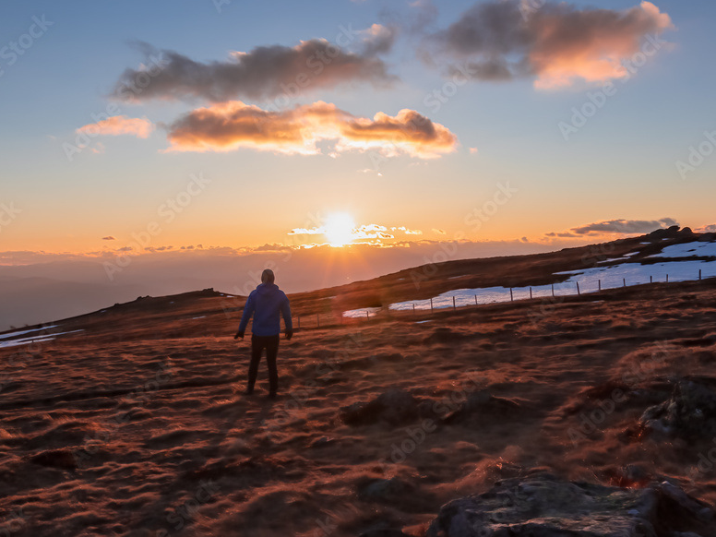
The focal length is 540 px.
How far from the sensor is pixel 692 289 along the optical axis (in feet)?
134

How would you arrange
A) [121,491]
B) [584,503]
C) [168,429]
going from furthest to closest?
[168,429], [121,491], [584,503]

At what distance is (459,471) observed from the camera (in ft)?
25.1

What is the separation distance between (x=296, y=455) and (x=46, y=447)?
15.9ft

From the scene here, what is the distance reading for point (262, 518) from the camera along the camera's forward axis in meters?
6.55

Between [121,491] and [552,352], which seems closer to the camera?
[121,491]

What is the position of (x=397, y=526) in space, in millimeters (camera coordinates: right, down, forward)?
(445, 2925, 6096)

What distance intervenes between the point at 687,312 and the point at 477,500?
72.0 ft

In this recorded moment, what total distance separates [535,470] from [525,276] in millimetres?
66776

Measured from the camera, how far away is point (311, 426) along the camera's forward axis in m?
10.5

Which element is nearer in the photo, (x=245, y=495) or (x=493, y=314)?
(x=245, y=495)

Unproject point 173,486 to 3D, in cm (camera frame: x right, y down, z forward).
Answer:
(-266, 314, 773)

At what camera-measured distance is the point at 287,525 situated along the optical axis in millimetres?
6350

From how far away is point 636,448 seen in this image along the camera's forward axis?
25.2ft

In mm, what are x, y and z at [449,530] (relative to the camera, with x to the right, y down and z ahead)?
(898, 2560, 5260)

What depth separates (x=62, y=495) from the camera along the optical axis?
24.5 ft

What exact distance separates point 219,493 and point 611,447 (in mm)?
5680

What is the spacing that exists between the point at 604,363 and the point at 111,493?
11826 mm

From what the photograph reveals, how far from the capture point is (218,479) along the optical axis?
7.90 meters

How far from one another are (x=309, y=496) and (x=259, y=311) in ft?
22.8

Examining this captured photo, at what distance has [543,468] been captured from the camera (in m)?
7.15

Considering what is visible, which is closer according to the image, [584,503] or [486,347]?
[584,503]

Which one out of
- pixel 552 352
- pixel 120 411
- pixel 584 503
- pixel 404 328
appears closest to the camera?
pixel 584 503
